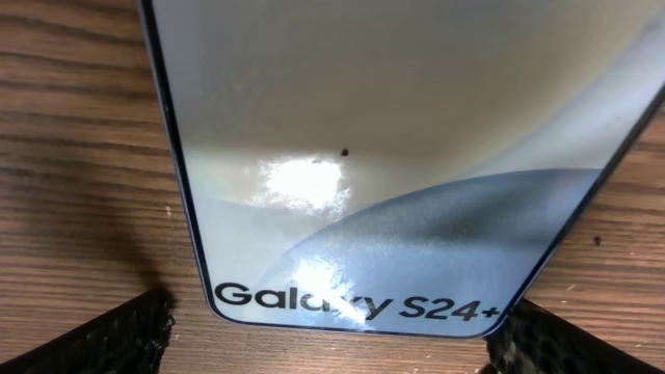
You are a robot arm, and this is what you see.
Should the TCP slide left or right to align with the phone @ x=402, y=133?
Right
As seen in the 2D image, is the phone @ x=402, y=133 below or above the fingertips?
Above
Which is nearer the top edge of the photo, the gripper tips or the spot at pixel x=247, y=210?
The spot at pixel x=247, y=210
